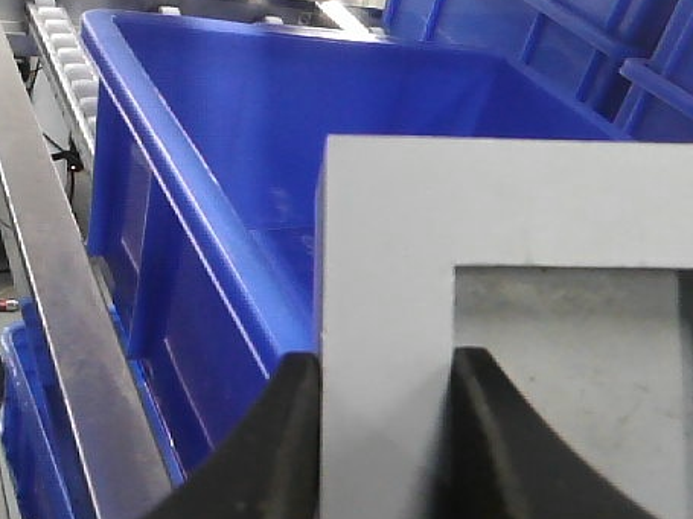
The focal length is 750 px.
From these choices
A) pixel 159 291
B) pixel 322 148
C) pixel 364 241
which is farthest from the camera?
pixel 322 148

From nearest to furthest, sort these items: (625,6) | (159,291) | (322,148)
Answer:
(159,291)
(322,148)
(625,6)

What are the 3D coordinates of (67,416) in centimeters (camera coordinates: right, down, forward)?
(-14.3, 8.0, 40.1)

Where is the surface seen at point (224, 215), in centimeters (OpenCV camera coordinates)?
(-5.1, -1.9, 31.7)

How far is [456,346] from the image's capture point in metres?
0.122

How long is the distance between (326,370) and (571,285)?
0.045 m

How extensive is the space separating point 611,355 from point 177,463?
0.321 metres

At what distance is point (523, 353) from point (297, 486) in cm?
4.9

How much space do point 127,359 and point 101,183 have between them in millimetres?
123

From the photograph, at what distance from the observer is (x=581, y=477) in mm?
80

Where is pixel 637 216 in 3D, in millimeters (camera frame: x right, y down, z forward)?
(45, -7, 114)

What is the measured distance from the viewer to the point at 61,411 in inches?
16.22

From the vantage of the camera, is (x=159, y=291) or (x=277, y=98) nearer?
(x=159, y=291)

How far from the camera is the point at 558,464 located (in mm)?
82

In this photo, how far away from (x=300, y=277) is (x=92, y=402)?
20.3 cm

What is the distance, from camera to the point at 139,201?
438 millimetres

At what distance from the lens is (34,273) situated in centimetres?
48.3

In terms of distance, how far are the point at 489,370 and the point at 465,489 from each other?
16mm

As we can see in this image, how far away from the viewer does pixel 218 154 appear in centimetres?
54.9

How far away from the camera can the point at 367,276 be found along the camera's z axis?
110 millimetres

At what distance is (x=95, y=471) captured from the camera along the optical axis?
1.234ft

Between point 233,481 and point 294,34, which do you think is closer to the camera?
point 233,481

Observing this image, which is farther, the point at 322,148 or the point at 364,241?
the point at 322,148
